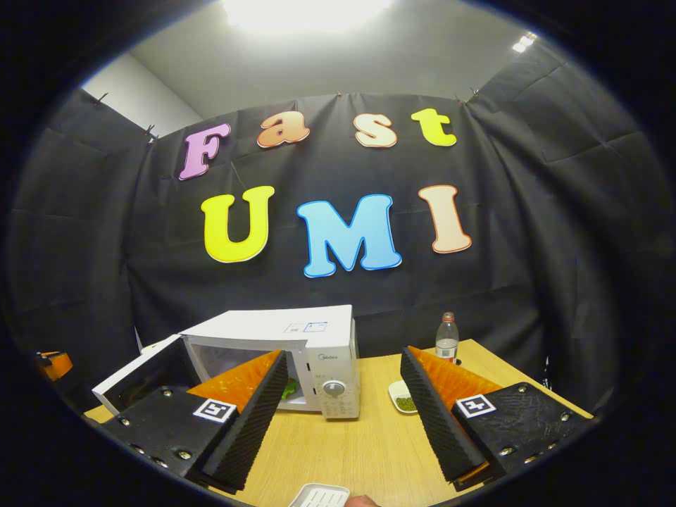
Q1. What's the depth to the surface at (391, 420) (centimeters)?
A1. 34.5 cm

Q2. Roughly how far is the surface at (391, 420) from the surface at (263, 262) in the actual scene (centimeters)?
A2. 67.7 cm

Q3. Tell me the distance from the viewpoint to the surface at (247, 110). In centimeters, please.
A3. 85.1 cm

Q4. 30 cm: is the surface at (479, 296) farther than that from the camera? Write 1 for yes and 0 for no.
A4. 1

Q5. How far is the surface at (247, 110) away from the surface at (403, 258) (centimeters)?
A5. 107.8 cm

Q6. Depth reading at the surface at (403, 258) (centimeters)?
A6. 76.1 cm

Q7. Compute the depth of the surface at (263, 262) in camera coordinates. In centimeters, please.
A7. 77.1 cm

